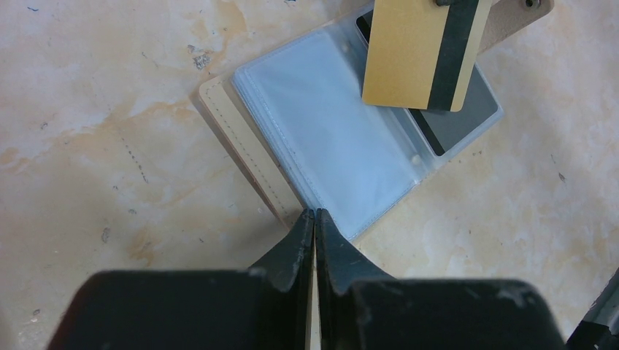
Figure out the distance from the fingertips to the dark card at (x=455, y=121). 9.6 cm away.
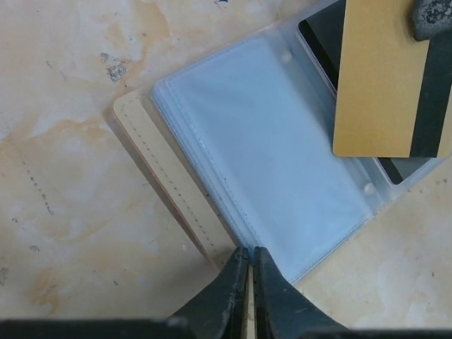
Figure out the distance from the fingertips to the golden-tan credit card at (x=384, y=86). 8.9 cm away.
